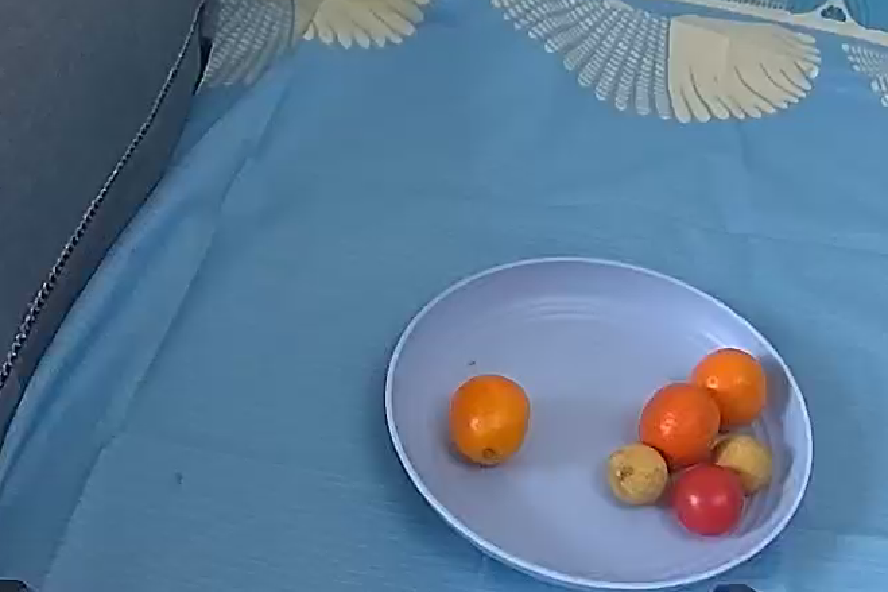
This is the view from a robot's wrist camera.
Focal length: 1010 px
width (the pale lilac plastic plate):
197 mm
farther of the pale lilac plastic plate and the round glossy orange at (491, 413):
The pale lilac plastic plate
